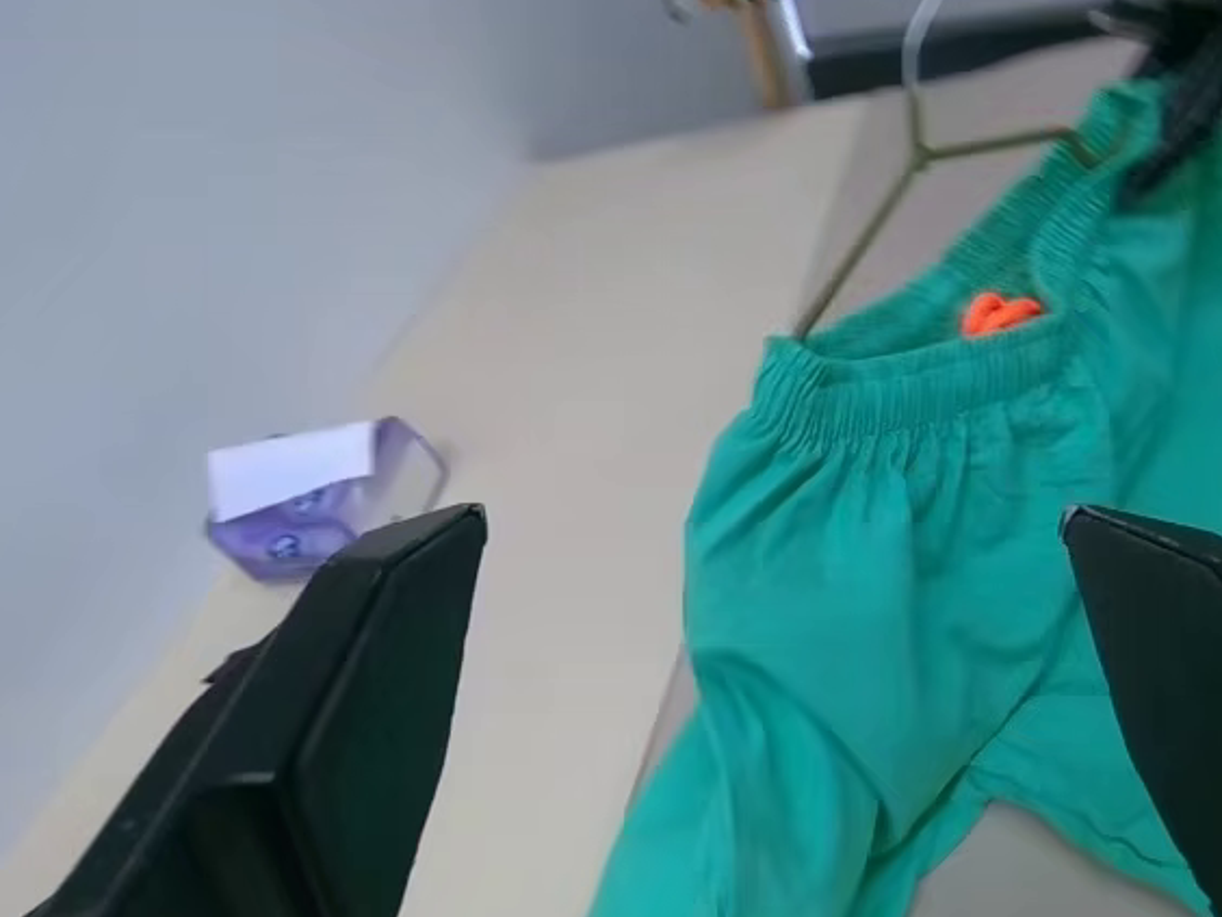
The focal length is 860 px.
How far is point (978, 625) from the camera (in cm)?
29.2
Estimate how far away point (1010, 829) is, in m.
0.30
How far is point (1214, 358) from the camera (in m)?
0.40
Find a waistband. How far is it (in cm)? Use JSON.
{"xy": [893, 369], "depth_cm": 26.7}
